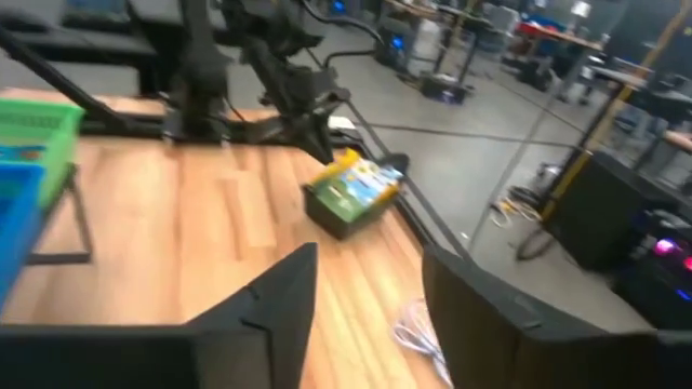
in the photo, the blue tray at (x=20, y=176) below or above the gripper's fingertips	Above
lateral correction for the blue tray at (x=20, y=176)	Left
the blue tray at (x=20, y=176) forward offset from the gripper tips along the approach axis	15.3 cm
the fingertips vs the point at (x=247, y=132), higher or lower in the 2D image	Lower
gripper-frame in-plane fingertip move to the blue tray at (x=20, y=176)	Left 25.3 cm, down 2.2 cm
